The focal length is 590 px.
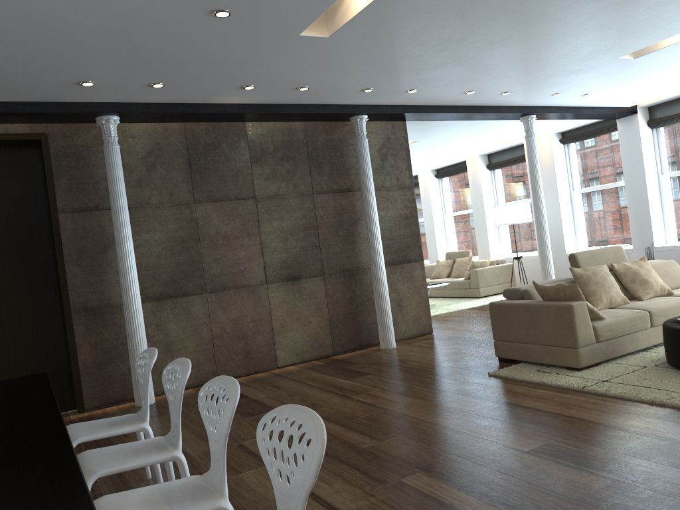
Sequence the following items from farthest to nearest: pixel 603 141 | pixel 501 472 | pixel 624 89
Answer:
1. pixel 603 141
2. pixel 624 89
3. pixel 501 472

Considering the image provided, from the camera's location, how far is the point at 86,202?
235 inches

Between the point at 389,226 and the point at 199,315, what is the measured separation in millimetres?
2734

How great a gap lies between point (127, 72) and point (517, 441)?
4.16m

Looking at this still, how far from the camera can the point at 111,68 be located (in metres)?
4.82

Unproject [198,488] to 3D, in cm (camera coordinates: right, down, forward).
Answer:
(-54, 90, 227)

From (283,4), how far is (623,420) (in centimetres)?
351

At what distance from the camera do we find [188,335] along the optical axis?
252 inches

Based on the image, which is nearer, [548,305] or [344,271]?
[548,305]

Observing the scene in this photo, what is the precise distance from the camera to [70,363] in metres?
5.95

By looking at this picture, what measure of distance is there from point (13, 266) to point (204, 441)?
2.97 m

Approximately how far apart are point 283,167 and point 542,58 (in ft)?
10.2

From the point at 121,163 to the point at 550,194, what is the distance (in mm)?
8375

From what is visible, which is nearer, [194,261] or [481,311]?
[194,261]

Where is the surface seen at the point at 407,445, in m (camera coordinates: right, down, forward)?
(0.42, 1.20, 3.71)

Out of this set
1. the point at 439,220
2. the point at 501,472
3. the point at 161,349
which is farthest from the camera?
the point at 439,220

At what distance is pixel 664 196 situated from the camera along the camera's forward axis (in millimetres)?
9802

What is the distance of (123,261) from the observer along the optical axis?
230 inches

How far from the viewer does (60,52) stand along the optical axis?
436cm

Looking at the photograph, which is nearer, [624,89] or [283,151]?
[283,151]

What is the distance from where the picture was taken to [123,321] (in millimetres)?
6084

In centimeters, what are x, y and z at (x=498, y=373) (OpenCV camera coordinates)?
(140, 105, 519)

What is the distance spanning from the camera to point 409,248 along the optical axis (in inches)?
310
